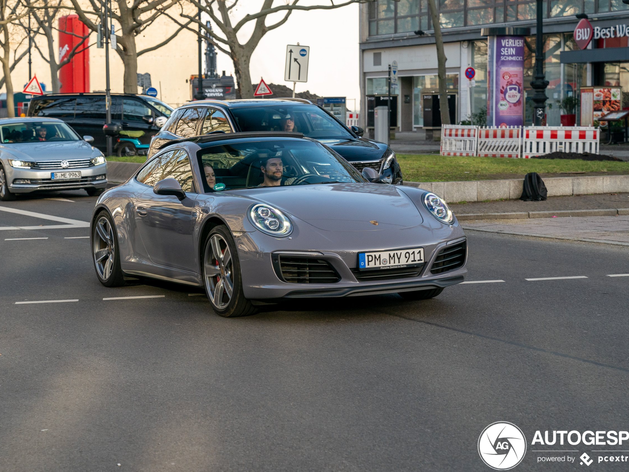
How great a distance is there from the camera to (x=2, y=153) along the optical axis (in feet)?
60.5

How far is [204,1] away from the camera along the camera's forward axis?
108ft

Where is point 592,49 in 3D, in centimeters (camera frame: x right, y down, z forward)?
(1084, -726, 3727)

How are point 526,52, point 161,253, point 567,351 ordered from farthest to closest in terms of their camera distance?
1. point 526,52
2. point 161,253
3. point 567,351

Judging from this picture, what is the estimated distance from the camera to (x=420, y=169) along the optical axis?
19576mm

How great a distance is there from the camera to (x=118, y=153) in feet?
86.3

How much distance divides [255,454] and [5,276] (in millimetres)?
5916

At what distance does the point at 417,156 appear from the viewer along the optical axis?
2533 cm

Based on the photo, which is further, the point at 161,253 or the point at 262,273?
the point at 161,253

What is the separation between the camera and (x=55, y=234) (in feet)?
41.6

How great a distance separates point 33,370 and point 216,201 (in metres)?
2.02

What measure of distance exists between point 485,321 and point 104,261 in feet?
11.9

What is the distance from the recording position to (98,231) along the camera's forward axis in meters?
8.74

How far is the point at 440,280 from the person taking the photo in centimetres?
677

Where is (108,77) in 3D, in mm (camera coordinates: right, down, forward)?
(-6462, -4976, 29842)

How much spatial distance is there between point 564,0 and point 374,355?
3808cm

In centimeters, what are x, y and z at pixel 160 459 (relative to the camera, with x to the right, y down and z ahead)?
(-64, 93, 395)

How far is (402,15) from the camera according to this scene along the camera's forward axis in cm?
5050

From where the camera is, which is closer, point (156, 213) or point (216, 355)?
point (216, 355)

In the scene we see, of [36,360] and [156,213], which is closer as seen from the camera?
[36,360]

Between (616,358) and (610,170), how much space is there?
1419 centimetres

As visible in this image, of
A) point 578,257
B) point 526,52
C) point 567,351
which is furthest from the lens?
point 526,52

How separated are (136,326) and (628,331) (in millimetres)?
3364
